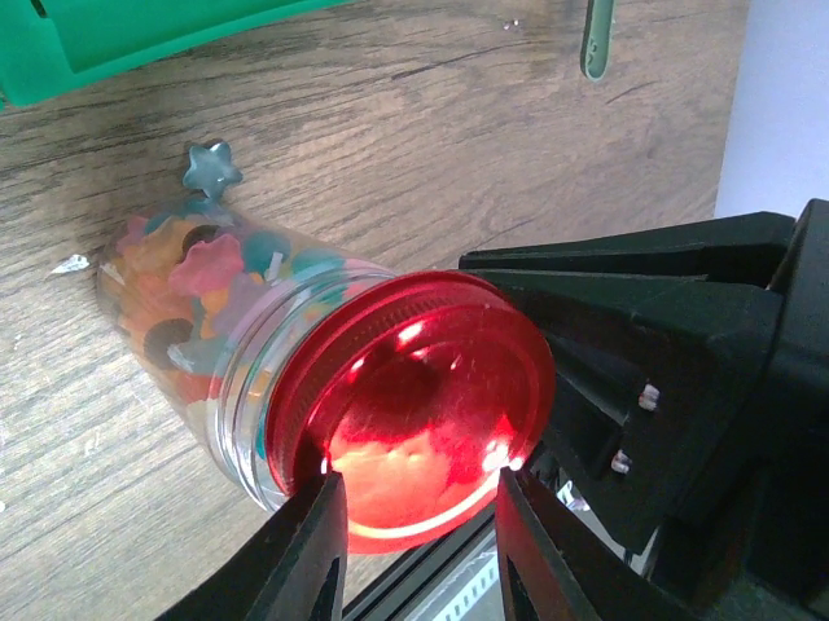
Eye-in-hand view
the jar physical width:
6.3cm
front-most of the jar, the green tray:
the jar
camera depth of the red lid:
9.9cm
